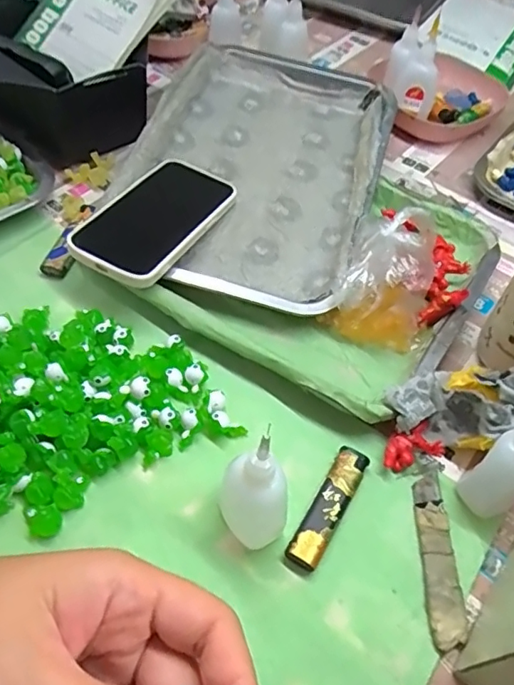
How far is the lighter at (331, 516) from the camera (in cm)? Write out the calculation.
Opposite edges: (358, 451), (296, 565)
Physical size across the view ≈ 7.8 cm
Size in the image = sqrt((358 - 296)^2 + (565 - 451)^2) = 130 px
Focal length ≈ 540 px
Distance = focal length * physical size / size in the image = 540 * 7.8 / 130 = 32.4 cm
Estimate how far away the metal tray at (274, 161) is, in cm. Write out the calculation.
Opposite edges: (133, 146), (368, 211)
Physical size across the view ≈ 22.7 cm
Size in the image = sqrt((368 - 133)^2 + (211 - 146)^2) = 244 px
Distance = focal length * physical size / size in the image = 540 * 22.7 / 244 = 50.2 cm
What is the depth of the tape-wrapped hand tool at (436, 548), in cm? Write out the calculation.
Opposite edges: (423, 474), (452, 649)
Physical size across the view ≈ 10.3 cm
Size in the image = sqrt((452 - 423)^2 + (649 - 474)^2) = 177 px
Distance = focal length * physical size / size in the image = 540 * 10.3 / 177 = 31.4 cm
